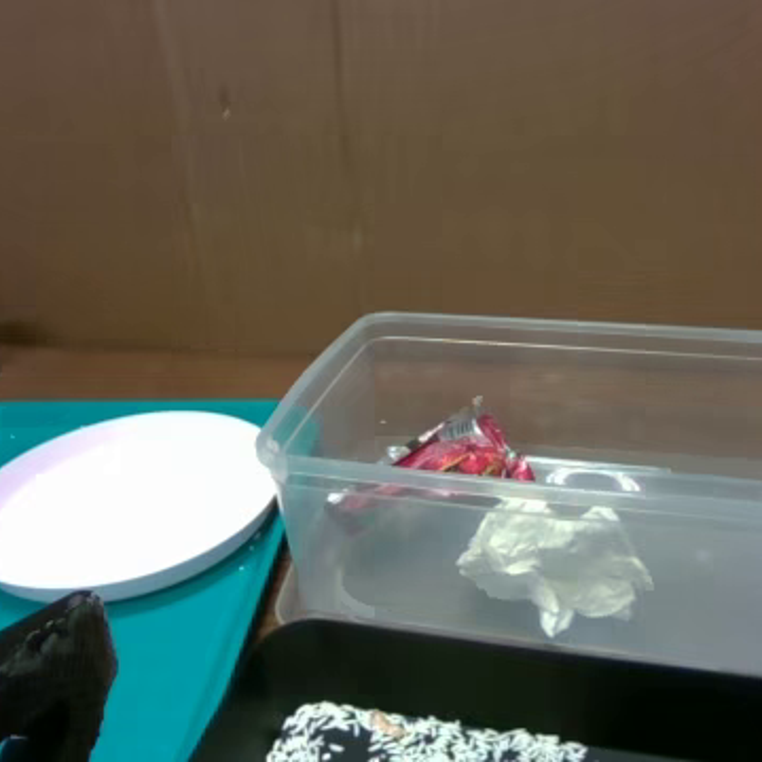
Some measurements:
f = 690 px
Prompt: What's the straight-line gap from fingertip to the white plate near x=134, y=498, in mm? No need to be exact.
Response: The fingertips are 391 millimetres from the white plate.

Prompt: For alignment with the tissue, what lateral step should the arm take, in mm? No need to be exact.
Response: It's 48 millimetres right.

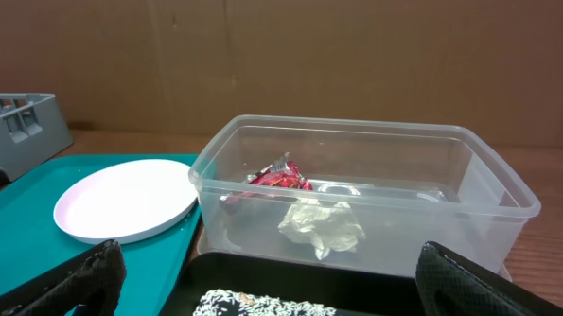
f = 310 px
Prompt: What's the straight-line gap from fingertip to the tissue, in mm? No need to be exact.
Response: The fingertips are 212 millimetres from the tissue.

Prompt: For alignment with the white plate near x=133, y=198, what lateral step should the arm take, in mm? No need to be exact.
Response: It's 193 millimetres left.

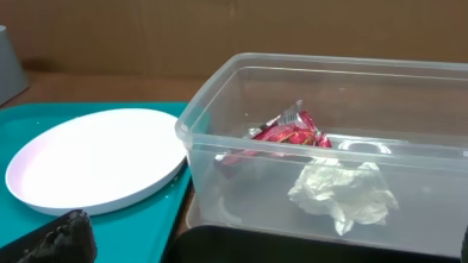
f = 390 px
Prompt: What's the straight-line gap from fingertip to the tissue, in mm? No need to be exact.
Response: The fingertips are 212 millimetres from the tissue.

Prompt: For alignment with the white plate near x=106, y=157, what lateral step should the arm take, in mm? No need to be exact.
Response: It's 193 millimetres left.

